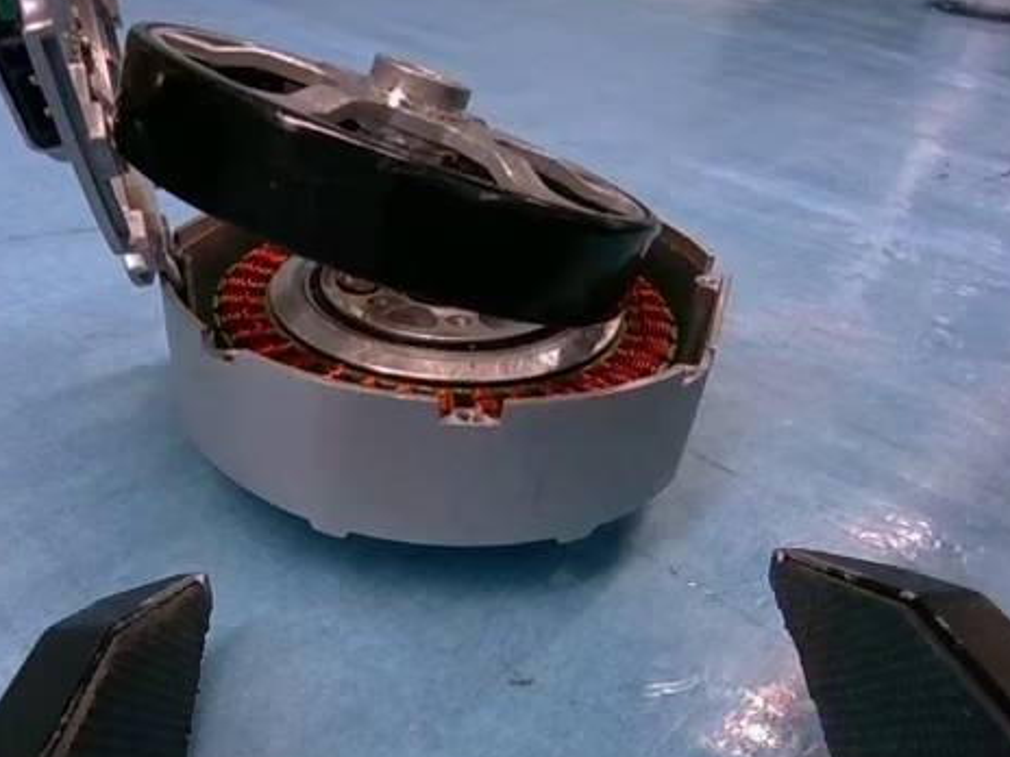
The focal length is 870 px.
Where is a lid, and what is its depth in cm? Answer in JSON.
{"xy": [40, 3], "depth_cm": 9.0}
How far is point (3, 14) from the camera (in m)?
0.092
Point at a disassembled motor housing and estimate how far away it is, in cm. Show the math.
Location: (440, 338)
Edge pixels: (222, 468), (361, 74)
Span in pixels = √((361 − 222)² + (468 − 74)²) = 418 px
Actual span ≈ 5.8 cm
Depth = focal length × actual span ÷ span in pixels = 870 × 5.8 ÷ 418 = 12.1 cm
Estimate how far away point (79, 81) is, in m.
0.096
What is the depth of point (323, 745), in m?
0.104
